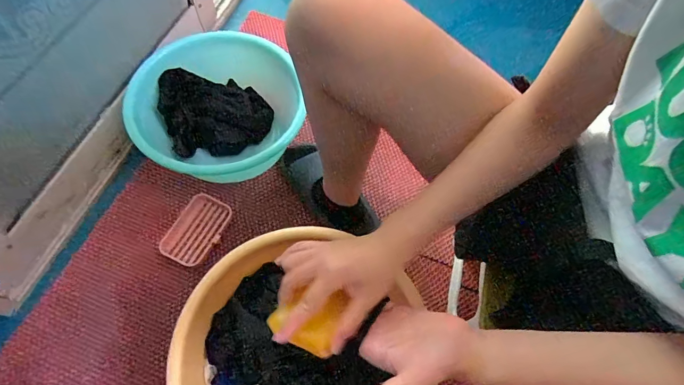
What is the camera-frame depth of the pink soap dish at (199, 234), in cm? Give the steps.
Edge pixels: (219, 199), (174, 261)
Actual span across the line of sight: about 14.6 cm
Span in pixels = sqrt((219 - 174)^2 + (261 - 199)^2) = 77 px
Focal length: about 380 px
Distance from the camera = focal length * actual span / span in pixels = 380 * 14.6 / 77 = 72.1 cm
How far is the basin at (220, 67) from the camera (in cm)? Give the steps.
Edge pixels: (121, 112), (306, 112)
Actual span across the line of sight: about 37.5 cm
Span in pixels = 306 - 121 = 185 px
Distance from the camera = focal length * actual span / span in pixels = 380 * 37.5 / 185 = 77.0 cm
